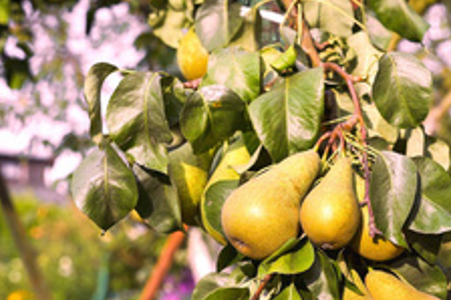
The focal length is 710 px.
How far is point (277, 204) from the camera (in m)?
0.701
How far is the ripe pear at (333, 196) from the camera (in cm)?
67.6
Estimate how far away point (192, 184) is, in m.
0.833
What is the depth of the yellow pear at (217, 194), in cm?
79.9
